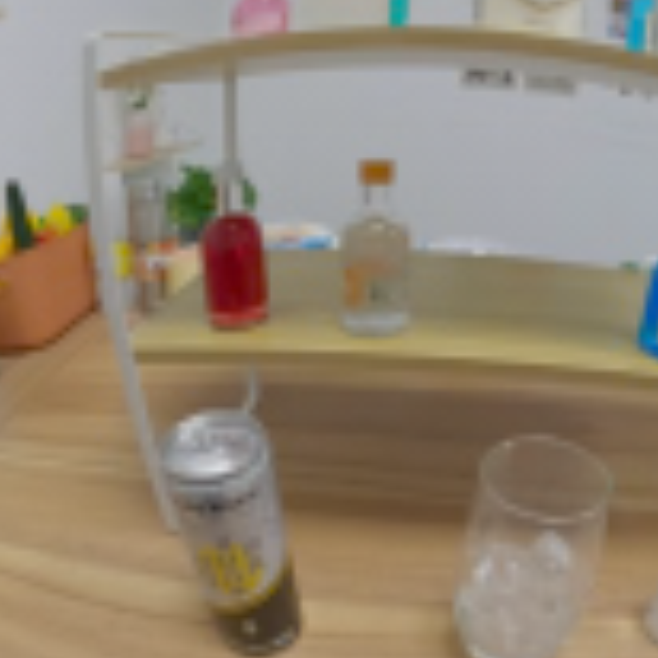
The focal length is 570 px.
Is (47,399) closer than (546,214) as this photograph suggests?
Yes

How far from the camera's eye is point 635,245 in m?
1.924

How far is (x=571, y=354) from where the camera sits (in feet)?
0.939

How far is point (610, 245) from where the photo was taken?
1.953 m

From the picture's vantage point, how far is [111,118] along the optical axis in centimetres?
142.3

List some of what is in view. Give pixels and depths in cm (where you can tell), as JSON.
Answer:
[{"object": "clear glass", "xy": [527, 558]}, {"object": "orange pot", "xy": [35, 284], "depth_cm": 71.6}, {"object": "two-level shelf", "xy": [507, 341], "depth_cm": 30.3}, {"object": "red bottle", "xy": [233, 265], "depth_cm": 32.0}]

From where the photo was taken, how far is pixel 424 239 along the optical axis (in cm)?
213.3

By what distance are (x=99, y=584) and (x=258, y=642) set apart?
0.493ft

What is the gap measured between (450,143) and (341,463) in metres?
1.745

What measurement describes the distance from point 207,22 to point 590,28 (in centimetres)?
138.0

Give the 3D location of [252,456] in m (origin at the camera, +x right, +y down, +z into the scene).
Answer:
(-0.036, 0.056, 0.248)

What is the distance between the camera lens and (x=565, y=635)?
0.240 metres

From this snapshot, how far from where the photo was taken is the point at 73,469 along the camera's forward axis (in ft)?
1.598

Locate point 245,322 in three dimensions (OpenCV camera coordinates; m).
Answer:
(-0.050, -0.005, 0.336)

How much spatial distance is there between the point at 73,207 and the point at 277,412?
53.8 centimetres

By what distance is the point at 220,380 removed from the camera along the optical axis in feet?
2.031

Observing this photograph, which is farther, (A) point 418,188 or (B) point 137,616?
(A) point 418,188

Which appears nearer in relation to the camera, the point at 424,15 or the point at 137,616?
the point at 137,616
